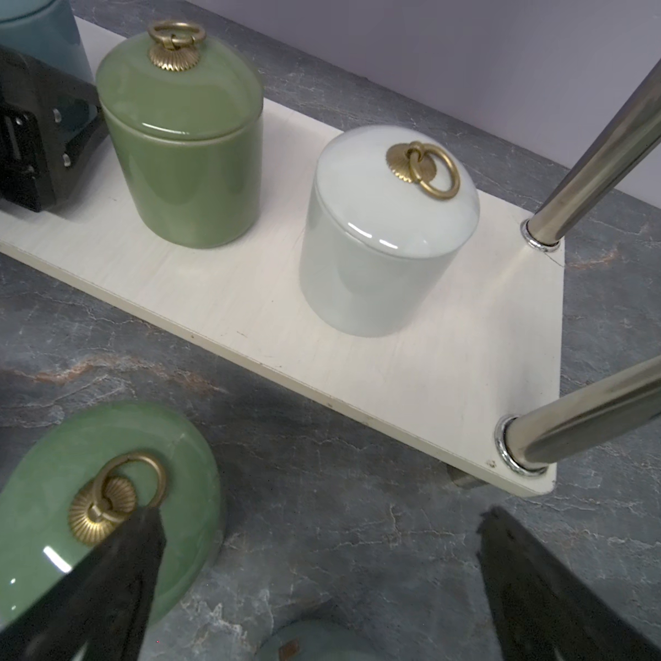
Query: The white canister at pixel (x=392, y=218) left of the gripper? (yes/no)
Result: no
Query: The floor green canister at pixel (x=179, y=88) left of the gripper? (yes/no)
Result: yes
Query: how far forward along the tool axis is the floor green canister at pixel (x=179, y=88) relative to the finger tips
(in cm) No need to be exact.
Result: 12 cm
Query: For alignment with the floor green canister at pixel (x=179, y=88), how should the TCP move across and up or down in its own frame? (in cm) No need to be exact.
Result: 6 cm to the left and 10 cm up
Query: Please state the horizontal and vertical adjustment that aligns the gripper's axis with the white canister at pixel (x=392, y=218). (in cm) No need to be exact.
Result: 3 cm to the right and 6 cm up
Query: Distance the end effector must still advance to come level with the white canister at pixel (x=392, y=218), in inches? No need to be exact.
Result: 3 in
